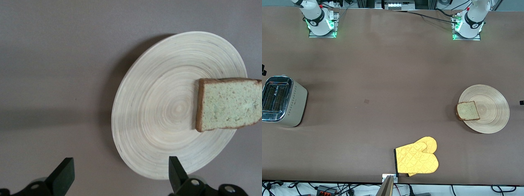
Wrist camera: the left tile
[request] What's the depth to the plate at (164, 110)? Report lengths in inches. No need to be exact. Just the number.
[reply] 13
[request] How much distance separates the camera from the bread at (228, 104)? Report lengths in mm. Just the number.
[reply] 323
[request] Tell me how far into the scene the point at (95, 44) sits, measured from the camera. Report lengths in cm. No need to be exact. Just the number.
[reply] 25
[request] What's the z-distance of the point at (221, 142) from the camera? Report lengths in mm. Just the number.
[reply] 370
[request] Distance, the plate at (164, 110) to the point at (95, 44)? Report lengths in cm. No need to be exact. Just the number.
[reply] 18
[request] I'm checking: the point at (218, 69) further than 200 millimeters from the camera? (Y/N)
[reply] Y.
